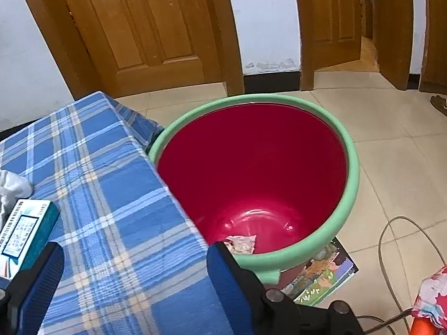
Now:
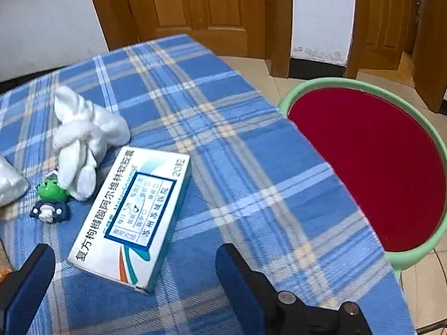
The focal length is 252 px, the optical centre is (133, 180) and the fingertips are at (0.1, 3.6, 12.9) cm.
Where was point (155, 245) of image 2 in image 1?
[21, 256]
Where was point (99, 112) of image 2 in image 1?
[9, 177]
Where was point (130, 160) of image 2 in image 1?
[20, 208]
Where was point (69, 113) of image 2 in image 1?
out of view
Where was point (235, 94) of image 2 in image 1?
[110, 144]
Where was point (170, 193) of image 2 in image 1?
[34, 226]
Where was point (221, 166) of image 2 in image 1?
[79, 203]
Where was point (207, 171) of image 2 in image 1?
[70, 208]
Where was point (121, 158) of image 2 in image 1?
[16, 207]
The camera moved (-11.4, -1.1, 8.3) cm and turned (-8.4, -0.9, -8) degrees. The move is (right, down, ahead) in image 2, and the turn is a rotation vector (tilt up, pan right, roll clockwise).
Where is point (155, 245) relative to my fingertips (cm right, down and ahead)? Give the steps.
In image 1: (21, 256)
Lens distortion: too large to triangulate
Depth ≈ 12.8 cm
Right of the camera = (x - centre x) * depth / focal length = (155 - 133) * 12.8 / 252 = 1.1 cm
Down from the camera = (y - centre y) * depth / focal length = (245 - 180) * 12.8 / 252 = 3.3 cm
From the fingertips = (right, down, depth) - fingertips = (1.1, 3.3, 12.8) - (0.1, 3.6, 12.9) = (1.0, -0.3, -0.1) cm
If I closed now, would that point be between the fingertips? yes
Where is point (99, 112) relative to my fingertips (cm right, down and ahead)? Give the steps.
In image 1: (9, 177)
Lens distortion: too large to triangulate
Depth ≈ 19.1 cm
Right of the camera ≈ -2.7 cm
Down from the camera ≈ -5.4 cm
From the fingertips = (right, down, depth) - fingertips = (-2.7, -5.4, 19.1) - (0.1, 3.6, 12.9) = (-2.8, -9.0, 6.2) cm
If I closed now, would that point be between the fingertips? no
